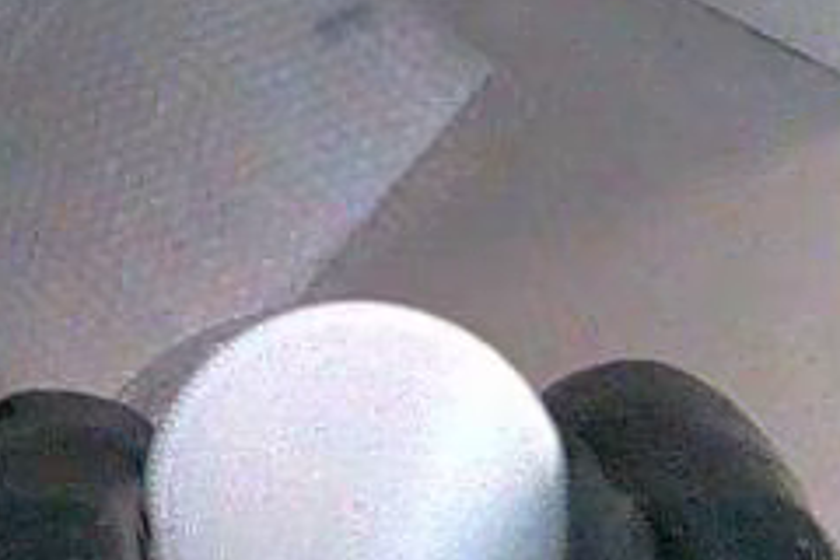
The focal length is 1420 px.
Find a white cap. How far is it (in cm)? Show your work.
Location: (355, 467)
Endpoints: (152, 525), (565, 525)
Apparent span = 565 - 152 = 413 px
Physical span ≈ 2.6 cm
Distance from the camera = focal length * physical span / apparent span = 1420 * 2.6 / 413 = 8.9 cm
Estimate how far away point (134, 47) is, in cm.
67.5
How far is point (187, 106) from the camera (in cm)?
67.0
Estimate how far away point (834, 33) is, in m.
0.576
